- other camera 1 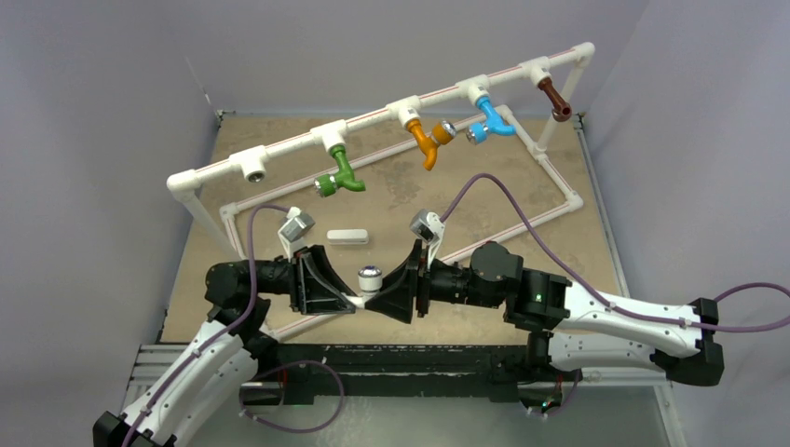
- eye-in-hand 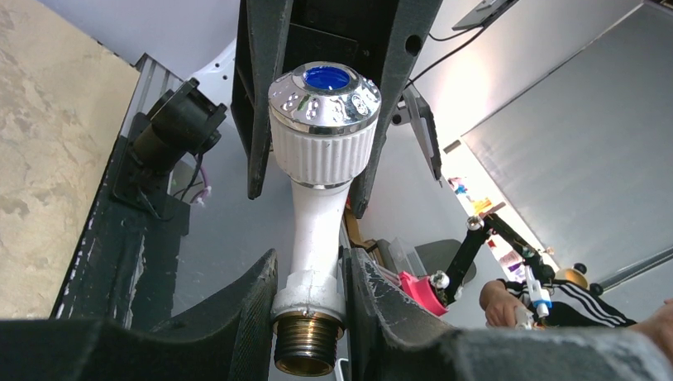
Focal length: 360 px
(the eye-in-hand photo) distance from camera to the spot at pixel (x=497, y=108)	10 ft.
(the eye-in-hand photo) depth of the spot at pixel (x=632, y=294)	7 ft.
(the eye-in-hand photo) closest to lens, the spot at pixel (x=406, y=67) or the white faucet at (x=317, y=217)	The white faucet at (x=317, y=217).
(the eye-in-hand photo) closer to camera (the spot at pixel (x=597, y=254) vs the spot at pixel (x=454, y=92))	The spot at pixel (x=597, y=254).
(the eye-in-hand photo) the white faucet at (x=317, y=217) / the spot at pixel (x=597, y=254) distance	9 ft.
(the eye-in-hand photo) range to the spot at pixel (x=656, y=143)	8 ft.
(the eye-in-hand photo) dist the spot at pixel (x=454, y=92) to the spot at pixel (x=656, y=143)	4 ft.
